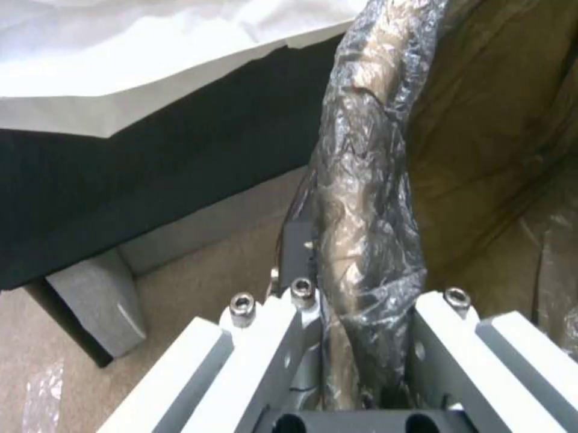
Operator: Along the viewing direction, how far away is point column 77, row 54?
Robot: 0.161 m.
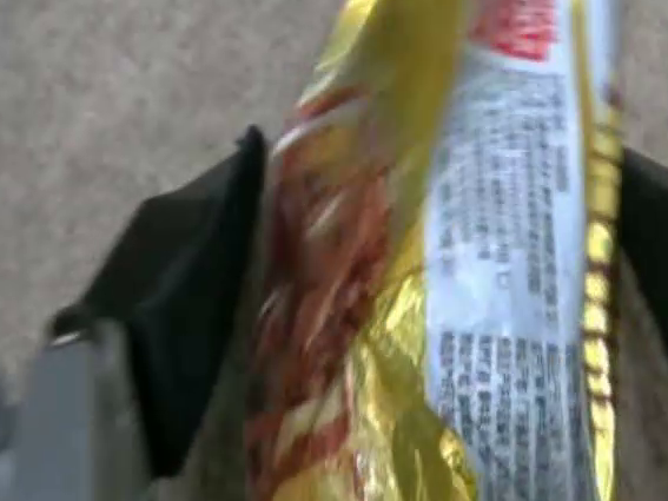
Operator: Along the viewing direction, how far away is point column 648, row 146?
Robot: 0.129 m.
